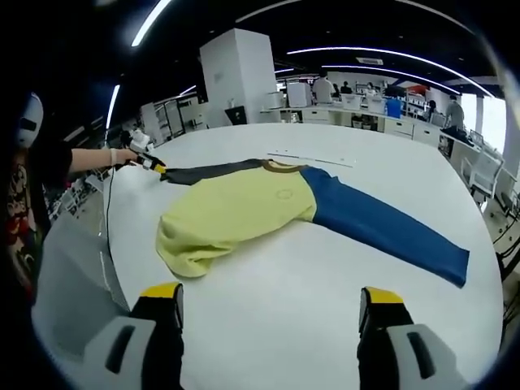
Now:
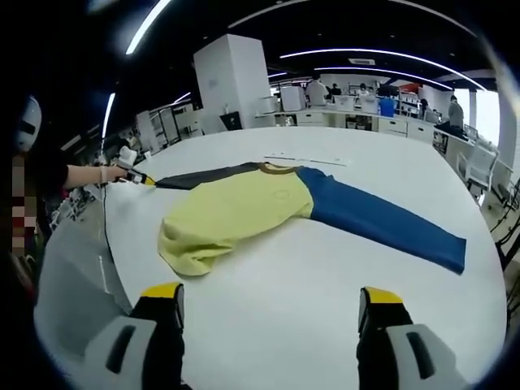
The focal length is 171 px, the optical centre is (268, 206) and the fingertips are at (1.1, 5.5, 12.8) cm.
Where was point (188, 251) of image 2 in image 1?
[185, 251]
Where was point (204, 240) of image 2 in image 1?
[201, 240]
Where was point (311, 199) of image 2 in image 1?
[314, 201]
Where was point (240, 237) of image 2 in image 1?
[239, 239]
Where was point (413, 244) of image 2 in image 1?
[416, 253]
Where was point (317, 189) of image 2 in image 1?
[321, 191]
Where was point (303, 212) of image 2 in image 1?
[305, 215]
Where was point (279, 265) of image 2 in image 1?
[278, 270]
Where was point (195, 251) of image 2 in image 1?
[192, 252]
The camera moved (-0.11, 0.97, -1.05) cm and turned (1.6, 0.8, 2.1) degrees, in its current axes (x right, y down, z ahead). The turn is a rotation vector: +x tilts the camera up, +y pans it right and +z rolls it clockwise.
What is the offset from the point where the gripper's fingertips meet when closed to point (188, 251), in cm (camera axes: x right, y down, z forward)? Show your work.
Match in image 1: (185, 251)
Lens distortion: too large to triangulate
Estimated depth ≈ 24.7 cm
Right of the camera ≈ -13.0 cm
Down from the camera ≈ 7.2 cm
Offset = (right, down, depth) - fingertips = (-13.0, 7.2, 24.7) - (1.1, 5.5, 12.8) = (-14.1, 1.7, 11.9) cm
Between the fingers? no
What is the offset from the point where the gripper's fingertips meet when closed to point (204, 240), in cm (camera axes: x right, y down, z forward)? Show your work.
Match in image 1: (201, 240)
Lens distortion: small
With the camera's turn undone = (201, 240) rotated by (-1.6, -0.8, -2.1) degrees = (199, 248)
Shift in y = 248 - 240 = 8 px, too small to triangulate
Estimated depth ≈ 23.9 cm
Right of the camera ≈ -9.6 cm
Down from the camera ≈ 5.0 cm
Offset = (right, down, depth) - fingertips = (-9.6, 5.0, 23.9) - (1.1, 5.5, 12.8) = (-10.7, -0.5, 11.1) cm
Between the fingers? no
